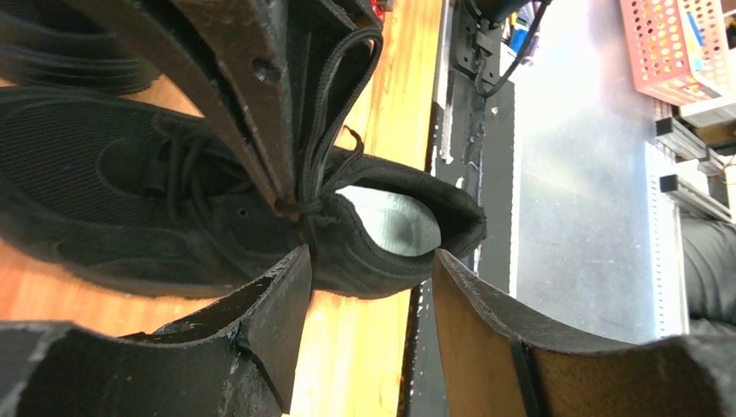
[request] For this image, determine the depth of the pale grey insole @ <391, 221>.
[reply] Around 263 millimetres.
[request] Looking at this photo, is the spot at pixel <74, 283> or the spot at pixel <493, 324> farther from where the picture was taken?
[reply] The spot at pixel <74, 283> is the more distant one.
[request] Camera distance of the spot at pixel <654, 281>?
[reply] The depth is 588 millimetres.
[request] Pick the farther one: the spot at pixel <713, 388> or the spot at pixel <483, 42>.
[reply] That would be the spot at pixel <483, 42>.
[request] From where this photo was taken, how far away is the spot at pixel <127, 130>?
[reply] 172 millimetres from the camera.
[request] How much distance lies between the pale grey insole @ <391, 221> and the spot at pixel <500, 43>, point to point?
[reply] Around 313 millimetres.
[request] How much distance lies between the spot at pixel <127, 130> and the spot at pixel <654, 281>, point to point?
[reply] 711 millimetres or so.
